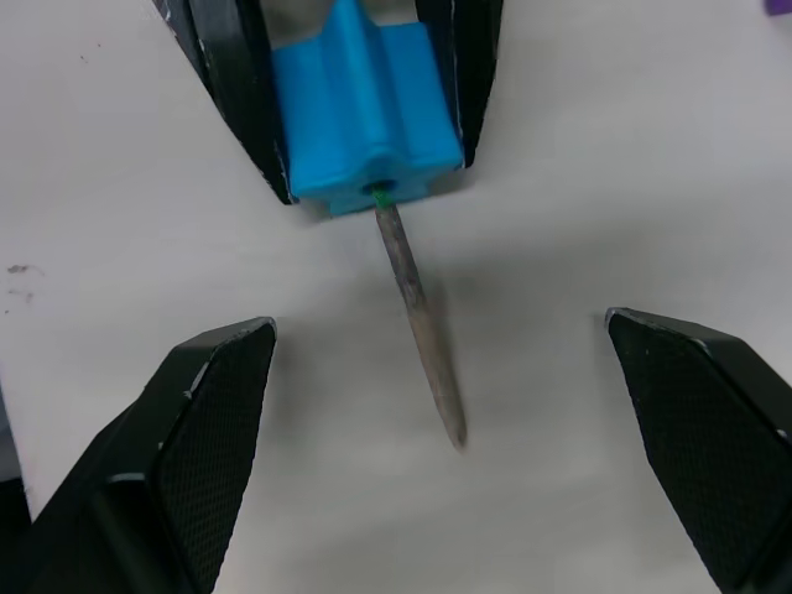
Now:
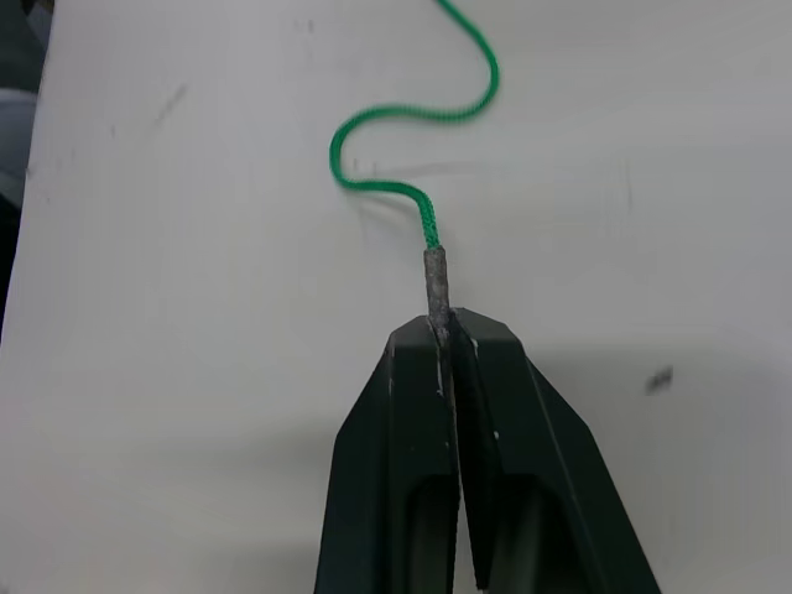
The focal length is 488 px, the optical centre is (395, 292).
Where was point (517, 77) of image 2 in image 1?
out of view
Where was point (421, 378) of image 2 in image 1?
on the gripper
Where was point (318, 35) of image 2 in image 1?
out of view
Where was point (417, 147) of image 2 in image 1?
out of view
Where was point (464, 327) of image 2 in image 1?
on the gripper
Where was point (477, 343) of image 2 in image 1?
on the gripper
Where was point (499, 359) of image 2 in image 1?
on the gripper
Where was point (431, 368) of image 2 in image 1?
on the gripper
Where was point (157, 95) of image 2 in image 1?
out of view
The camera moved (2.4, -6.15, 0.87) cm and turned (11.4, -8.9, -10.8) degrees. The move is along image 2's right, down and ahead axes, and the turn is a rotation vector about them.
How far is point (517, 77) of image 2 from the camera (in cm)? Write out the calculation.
Match in image 1: out of view, so can't triangulate
Depth ≈ 13.8 cm
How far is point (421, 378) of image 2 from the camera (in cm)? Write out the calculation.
Match in image 1: it moves with the camera, so can't triangulate
Depth ≈ 7.1 cm
